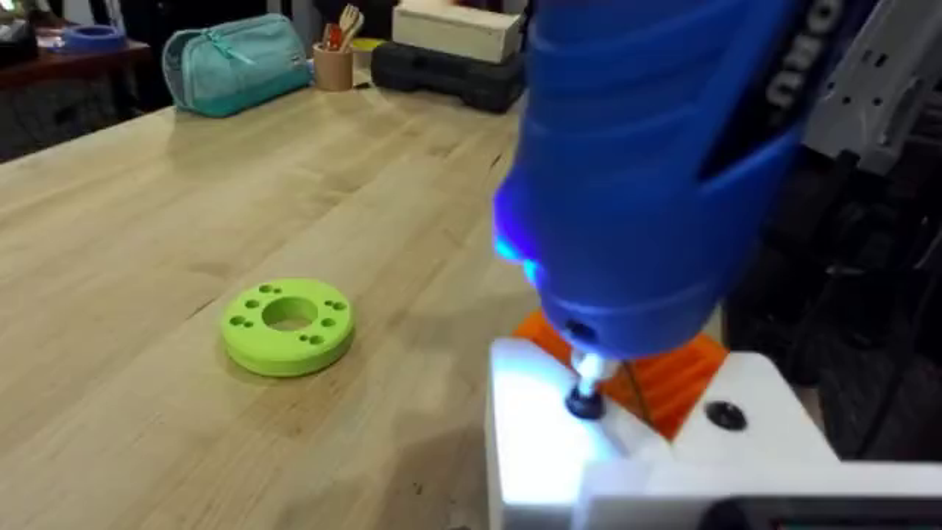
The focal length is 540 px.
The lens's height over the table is 28.2 centimetres.
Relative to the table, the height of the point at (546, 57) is 26.5 centimetres.
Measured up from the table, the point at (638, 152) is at 25.6 centimetres.
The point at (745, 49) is 27.0 centimetres above the table.
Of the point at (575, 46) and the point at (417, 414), the point at (417, 414) is lower.
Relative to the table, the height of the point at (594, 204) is 24.7 centimetres.
